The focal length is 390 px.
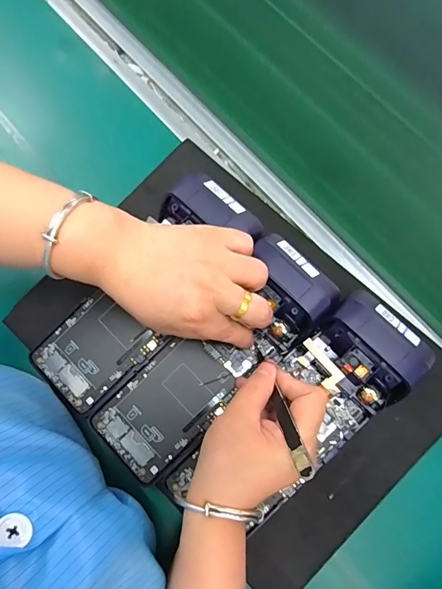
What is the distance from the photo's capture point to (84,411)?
1.054ft

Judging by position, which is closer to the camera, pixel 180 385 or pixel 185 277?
pixel 185 277

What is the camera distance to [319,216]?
15.50 inches

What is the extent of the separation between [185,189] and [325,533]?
301 millimetres

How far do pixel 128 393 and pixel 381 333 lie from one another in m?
0.209

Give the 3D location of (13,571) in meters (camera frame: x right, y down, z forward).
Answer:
(-0.109, 0.146, 0.179)

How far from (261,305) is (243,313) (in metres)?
0.014

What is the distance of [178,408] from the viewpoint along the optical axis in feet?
1.046

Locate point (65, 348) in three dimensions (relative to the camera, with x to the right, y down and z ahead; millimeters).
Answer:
(-141, 53, 335)

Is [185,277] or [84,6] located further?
[84,6]

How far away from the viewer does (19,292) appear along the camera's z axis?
36.2 cm

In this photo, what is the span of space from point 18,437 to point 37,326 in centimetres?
15.6

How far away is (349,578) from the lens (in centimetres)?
35.1

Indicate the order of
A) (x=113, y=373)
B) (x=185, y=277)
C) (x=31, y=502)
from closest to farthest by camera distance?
(x=31, y=502)
(x=185, y=277)
(x=113, y=373)

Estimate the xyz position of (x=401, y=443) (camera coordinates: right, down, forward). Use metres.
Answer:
(0.149, 0.128, 0.318)

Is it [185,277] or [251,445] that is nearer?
[251,445]

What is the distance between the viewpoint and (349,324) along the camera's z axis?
298mm

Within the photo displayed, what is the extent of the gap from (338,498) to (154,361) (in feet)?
0.618

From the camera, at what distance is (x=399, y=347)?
29.1 centimetres

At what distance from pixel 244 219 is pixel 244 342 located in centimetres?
10.2

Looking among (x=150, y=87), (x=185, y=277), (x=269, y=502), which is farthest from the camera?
(x=150, y=87)

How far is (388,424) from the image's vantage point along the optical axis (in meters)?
0.324

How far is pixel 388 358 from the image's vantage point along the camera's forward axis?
0.288 m
